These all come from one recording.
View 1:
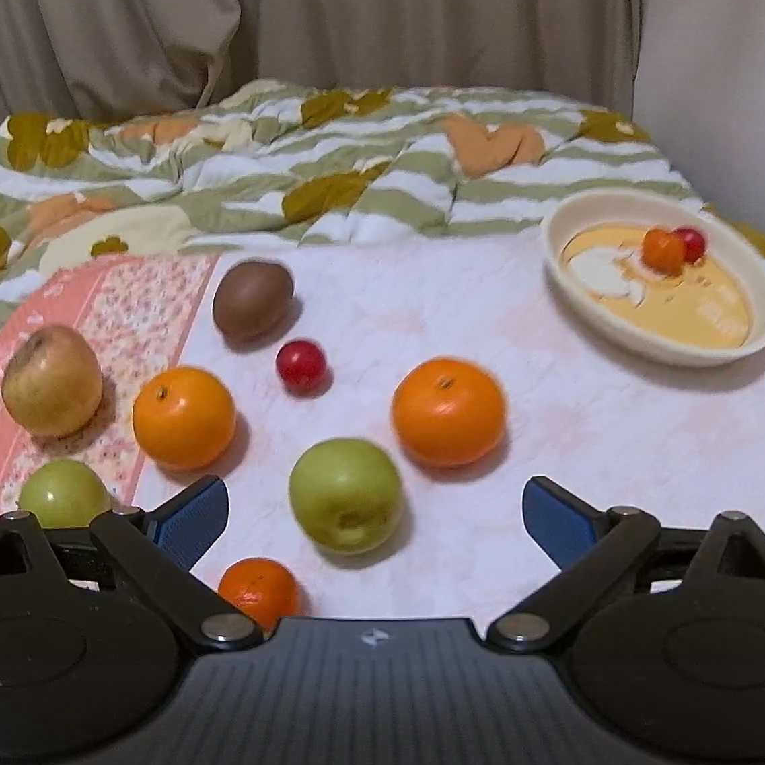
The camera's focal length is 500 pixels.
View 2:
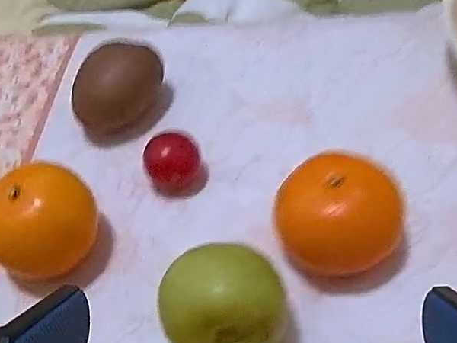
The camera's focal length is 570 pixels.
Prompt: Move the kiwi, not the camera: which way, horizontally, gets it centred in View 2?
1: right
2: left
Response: 1: right

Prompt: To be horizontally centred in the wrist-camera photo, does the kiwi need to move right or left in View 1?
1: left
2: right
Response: 2: right

